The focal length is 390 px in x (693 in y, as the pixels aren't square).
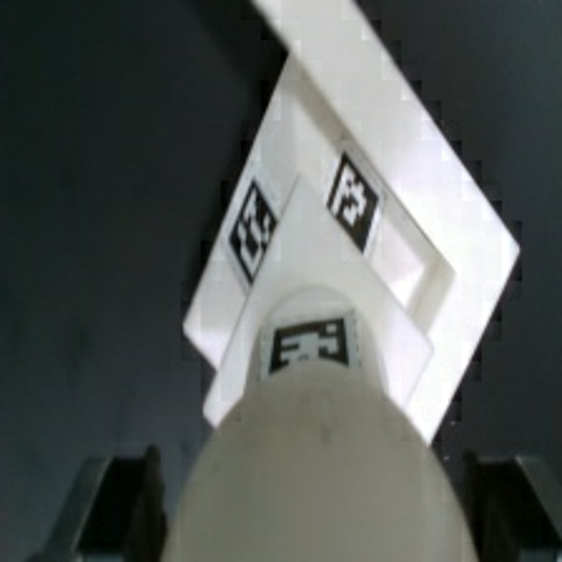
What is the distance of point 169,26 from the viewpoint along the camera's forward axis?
6.81 inches

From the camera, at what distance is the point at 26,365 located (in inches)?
7.69

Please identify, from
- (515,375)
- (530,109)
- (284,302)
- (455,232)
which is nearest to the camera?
(284,302)

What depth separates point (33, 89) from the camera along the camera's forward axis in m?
0.175

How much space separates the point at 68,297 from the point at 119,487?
0.127 metres

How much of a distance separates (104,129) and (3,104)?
4.4cm

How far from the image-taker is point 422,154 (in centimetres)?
15.5

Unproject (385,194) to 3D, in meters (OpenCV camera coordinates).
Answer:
(0.044, -0.020, 0.174)

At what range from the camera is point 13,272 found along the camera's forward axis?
0.188 metres

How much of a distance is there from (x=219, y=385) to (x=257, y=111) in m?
0.079

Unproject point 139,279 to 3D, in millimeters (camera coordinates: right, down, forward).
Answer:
(-70, 1, 191)

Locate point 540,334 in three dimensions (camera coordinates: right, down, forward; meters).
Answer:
(0.131, 0.017, 0.204)

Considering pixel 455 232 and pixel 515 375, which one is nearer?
pixel 455 232

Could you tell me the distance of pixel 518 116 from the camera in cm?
18.6

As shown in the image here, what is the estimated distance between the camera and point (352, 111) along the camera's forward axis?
15.1cm

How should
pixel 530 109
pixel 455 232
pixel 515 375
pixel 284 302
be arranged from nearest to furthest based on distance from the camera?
pixel 284 302 → pixel 455 232 → pixel 530 109 → pixel 515 375

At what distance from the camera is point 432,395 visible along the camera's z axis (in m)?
0.174

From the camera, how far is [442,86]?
0.597 feet

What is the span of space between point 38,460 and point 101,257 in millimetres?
72

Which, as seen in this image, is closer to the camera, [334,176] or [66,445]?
[334,176]

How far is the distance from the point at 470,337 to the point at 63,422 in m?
0.195

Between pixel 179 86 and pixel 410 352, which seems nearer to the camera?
pixel 410 352

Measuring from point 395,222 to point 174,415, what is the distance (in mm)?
121
